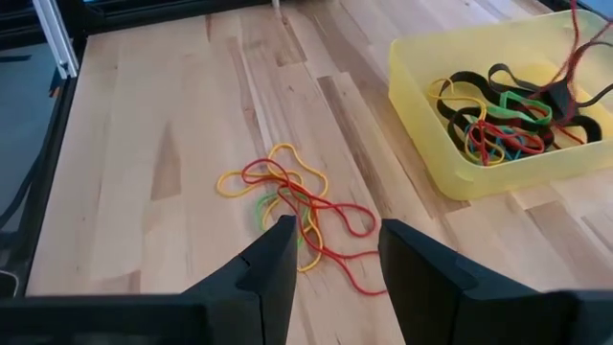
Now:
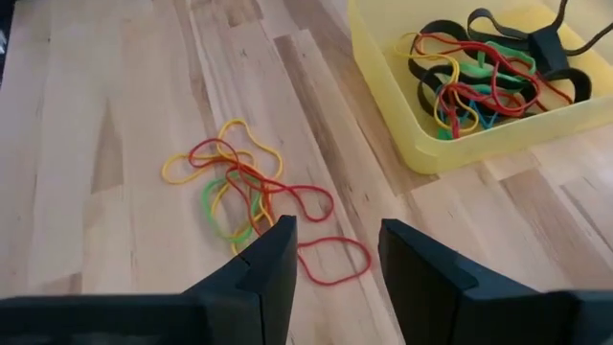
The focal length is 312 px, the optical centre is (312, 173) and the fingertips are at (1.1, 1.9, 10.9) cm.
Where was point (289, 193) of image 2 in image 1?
[334, 210]
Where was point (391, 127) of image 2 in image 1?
[424, 159]
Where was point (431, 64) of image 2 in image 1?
[460, 106]
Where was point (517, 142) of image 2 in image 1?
[541, 175]
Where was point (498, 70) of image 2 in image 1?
[520, 112]
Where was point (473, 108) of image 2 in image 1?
[499, 145]
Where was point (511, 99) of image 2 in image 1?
[531, 139]
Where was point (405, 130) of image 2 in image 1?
[440, 159]
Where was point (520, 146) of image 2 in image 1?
[543, 179]
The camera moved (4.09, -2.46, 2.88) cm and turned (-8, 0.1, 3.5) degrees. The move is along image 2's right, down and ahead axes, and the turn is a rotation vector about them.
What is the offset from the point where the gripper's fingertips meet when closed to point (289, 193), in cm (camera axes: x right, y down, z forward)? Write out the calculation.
In image 1: (334, 210)
Lens distortion: small
Corrected for the turn = (334, 210) rotated by (8, -0.1, -3.5) degrees = (334, 165)
Disparity in x = 334 - 289 = 45 px
Pixels from centre = 334 - 312 = 22 px
Depth = (focal length × move right - pixels from centre × move ahead) / disparity = (312 × 4.09 - 22 × 2.88) / 45 = (1276.08 - 63.36) / 45 = 1212.72 / 45 = 26.9 cm
Right of the camera = (x - centre x) × depth / focal length = (289 - 312) × 26.9 / 312 = -2.0 cm
Down from the camera = (y - centre y) × depth / focal length = (193 - 173) × 26.9 / 312 = 1.7 cm
From the fingertips = (right, down, depth) - fingertips = (-2.0, 1.7, 26.9) - (1.1, 1.9, 10.9) = (-3.1, -0.2, 16.0) cm
Between the fingers? no
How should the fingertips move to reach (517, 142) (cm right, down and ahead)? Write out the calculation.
In image 1: (541, 175)
Lens distortion: small
Corrected for the turn = (541, 175) rotated by (8, -0.1, -3.5) degrees = (541, 117)
Disparity in y = 117 - 142 = -25 px
Pixels from centre = 117 - 173 = -56 px
Depth = (focal length × move down - pixels from centre × move ahead) / disparity = (312 × (-2.46) - (-56) × 2.88) / (-25) = (-767.52 - (-161.28)) / (-25) = -606.24 / (-25) = 24.2 cm
Right of the camera ≈ 16.1 cm
Down from the camera ≈ -2.4 cm
From the fingertips = (right, down, depth) - fingertips = (16.1, -2.4, 24.2) - (1.1, 1.9, 10.9) = (15.0, -4.3, 13.3) cm
Between the fingers? no
